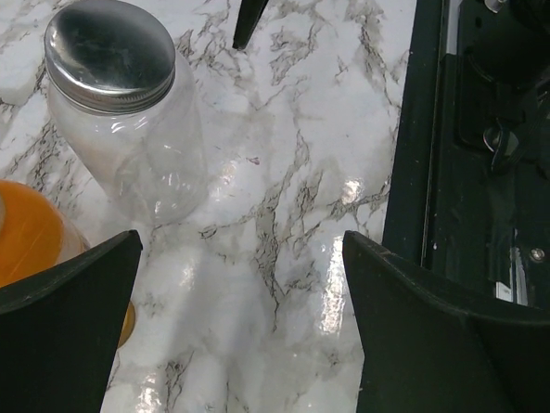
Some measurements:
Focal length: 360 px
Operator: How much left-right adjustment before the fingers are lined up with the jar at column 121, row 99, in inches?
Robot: 1.9 in left
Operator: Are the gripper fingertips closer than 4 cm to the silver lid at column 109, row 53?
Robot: no
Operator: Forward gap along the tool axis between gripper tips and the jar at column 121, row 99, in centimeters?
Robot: 4.3 cm
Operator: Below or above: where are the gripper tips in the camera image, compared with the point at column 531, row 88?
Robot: below
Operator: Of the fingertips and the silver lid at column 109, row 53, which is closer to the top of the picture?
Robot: the silver lid at column 109, row 53
